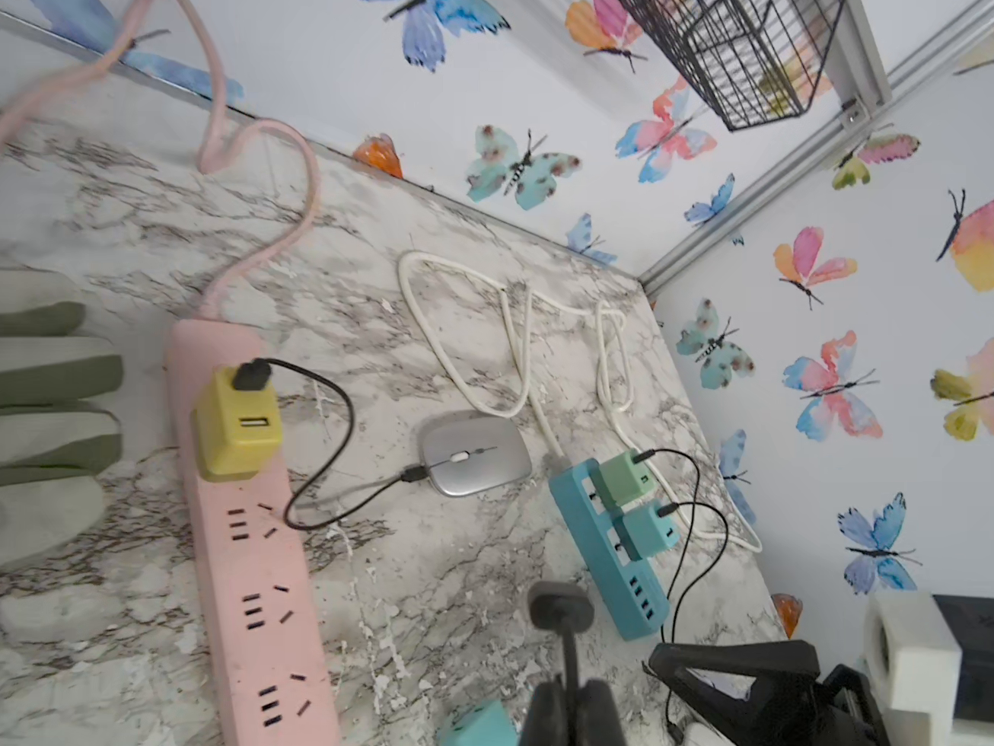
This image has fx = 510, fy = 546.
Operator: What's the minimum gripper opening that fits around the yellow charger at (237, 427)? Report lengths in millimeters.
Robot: I'd put it at 44 mm.
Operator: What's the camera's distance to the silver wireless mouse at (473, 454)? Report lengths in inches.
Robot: It's roughly 16 in from the lens.
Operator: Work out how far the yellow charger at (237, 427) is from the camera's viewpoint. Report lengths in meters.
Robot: The depth is 0.24 m.
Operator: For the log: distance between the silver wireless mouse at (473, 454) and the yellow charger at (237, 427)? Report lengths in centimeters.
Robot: 19 cm
